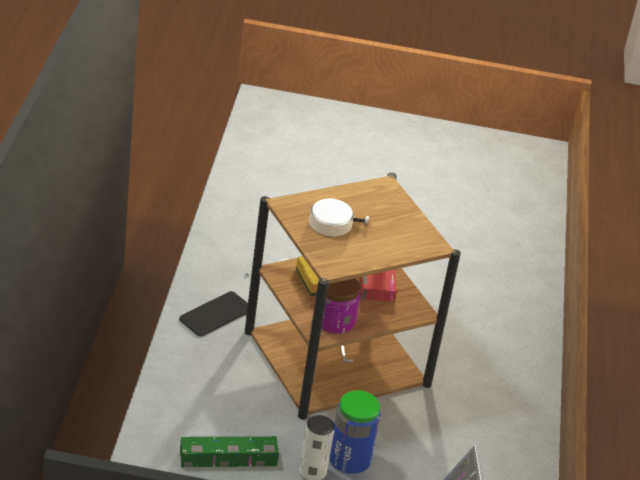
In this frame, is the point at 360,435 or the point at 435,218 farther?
the point at 435,218

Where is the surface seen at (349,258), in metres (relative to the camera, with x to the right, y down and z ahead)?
(0.057, 0.036, 3.048)

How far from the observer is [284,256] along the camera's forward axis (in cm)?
360.3

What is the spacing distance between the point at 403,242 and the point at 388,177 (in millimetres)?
217

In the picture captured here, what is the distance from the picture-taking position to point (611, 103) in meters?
5.64

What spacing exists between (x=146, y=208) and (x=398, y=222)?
1.80m

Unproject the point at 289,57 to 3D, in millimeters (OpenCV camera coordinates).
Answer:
(-79, -471, 4089)

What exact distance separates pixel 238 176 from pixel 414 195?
430mm

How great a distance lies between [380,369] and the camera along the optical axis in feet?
10.91

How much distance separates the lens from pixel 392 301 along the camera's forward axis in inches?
127.18

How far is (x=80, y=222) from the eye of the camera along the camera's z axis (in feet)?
12.57

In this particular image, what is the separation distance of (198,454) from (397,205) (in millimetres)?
641

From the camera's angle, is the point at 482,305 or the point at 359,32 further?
the point at 359,32

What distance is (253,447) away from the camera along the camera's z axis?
3062 millimetres

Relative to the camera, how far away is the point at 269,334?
3370mm

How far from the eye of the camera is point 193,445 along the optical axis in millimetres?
3047

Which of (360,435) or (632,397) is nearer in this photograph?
(360,435)
